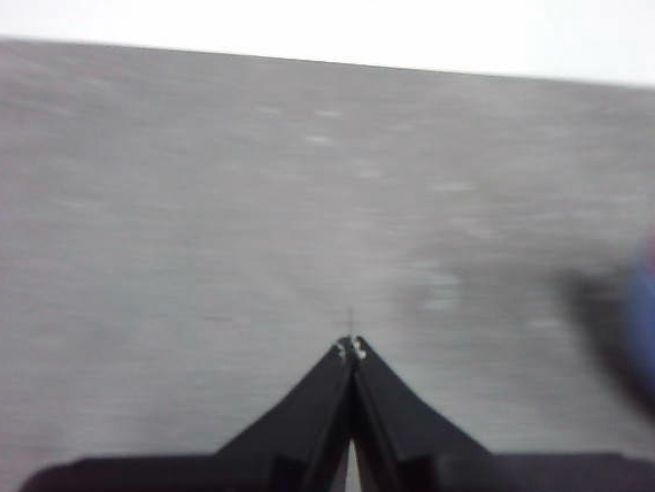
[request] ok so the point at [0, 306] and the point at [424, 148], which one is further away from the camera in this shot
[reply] the point at [424, 148]
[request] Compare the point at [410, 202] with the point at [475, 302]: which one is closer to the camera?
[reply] the point at [475, 302]
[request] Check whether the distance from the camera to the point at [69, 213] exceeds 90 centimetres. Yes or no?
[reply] no
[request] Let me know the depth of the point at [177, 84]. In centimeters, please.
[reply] 62.7 centimetres
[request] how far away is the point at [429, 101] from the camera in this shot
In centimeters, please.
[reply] 67.5 centimetres
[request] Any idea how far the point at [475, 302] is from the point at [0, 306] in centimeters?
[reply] 28.1 centimetres
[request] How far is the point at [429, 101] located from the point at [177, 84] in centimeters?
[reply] 31.2 centimetres
